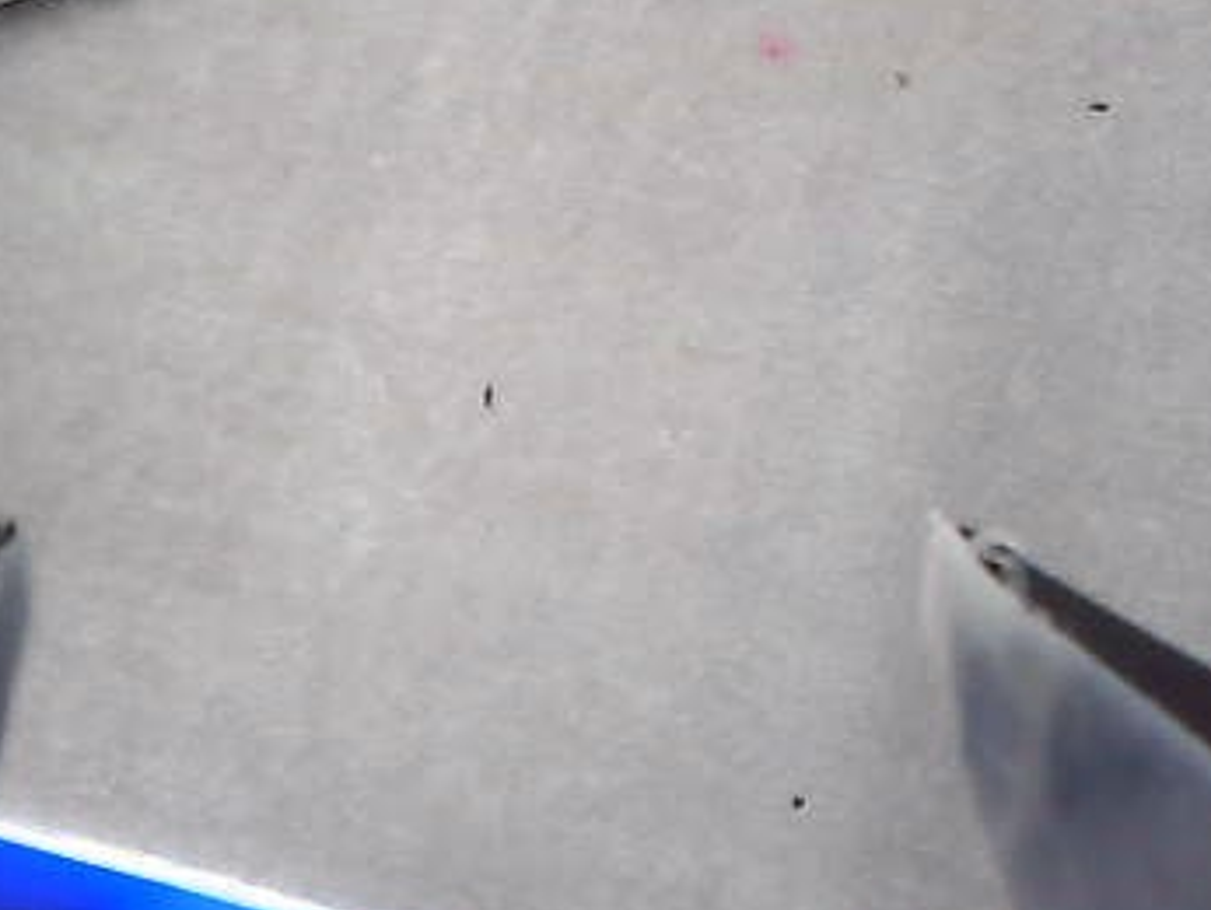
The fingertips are 25 cm off the work surface.
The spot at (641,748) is 0 cm above the work surface.
